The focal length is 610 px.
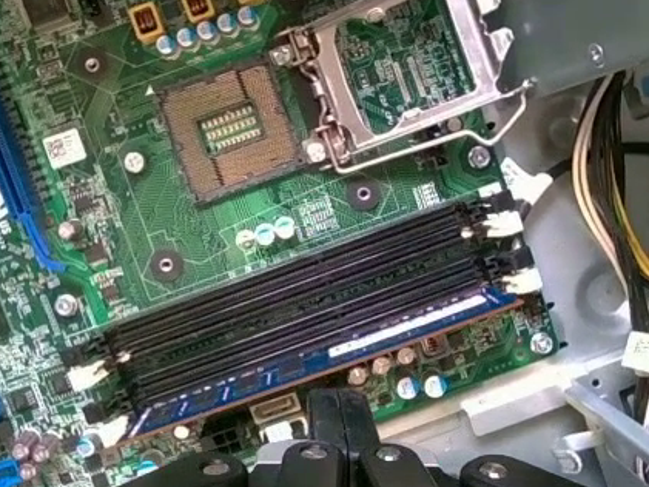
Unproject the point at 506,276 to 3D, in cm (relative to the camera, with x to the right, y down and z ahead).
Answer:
(6.1, 1.1, 20.9)

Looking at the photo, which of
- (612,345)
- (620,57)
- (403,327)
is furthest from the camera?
(612,345)

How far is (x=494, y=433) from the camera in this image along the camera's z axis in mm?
245

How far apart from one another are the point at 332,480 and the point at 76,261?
0.145 m

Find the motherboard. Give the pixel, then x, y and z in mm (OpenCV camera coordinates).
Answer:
[110,184], at (-76, -21, 211)

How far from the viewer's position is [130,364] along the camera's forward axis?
212 millimetres

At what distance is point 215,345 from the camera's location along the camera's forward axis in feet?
0.705

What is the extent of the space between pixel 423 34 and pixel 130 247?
0.420ft

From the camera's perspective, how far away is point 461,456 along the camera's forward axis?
0.801 feet

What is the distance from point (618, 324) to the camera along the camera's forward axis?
24.1cm

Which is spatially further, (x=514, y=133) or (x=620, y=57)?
(x=514, y=133)

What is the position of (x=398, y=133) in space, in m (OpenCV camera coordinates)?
(0.024, -0.036, 0.200)

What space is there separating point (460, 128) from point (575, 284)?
8.0cm

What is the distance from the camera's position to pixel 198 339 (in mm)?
213

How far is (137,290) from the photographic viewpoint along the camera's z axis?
0.708 ft

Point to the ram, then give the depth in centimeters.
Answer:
(324,355), 20.2 centimeters

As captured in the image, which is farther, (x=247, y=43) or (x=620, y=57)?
(x=247, y=43)

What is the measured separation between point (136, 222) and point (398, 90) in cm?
10.4

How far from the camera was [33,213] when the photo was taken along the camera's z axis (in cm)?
20.0

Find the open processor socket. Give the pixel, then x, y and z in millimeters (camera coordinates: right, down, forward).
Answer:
(225, 130), at (-35, -40, 211)
